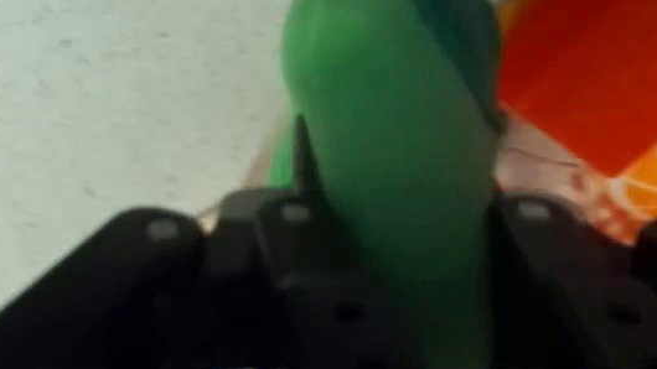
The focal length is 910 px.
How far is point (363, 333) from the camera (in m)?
0.095
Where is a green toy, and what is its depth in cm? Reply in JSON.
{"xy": [392, 26], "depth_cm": 14.3}
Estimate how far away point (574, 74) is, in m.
0.277
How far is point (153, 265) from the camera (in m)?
0.114
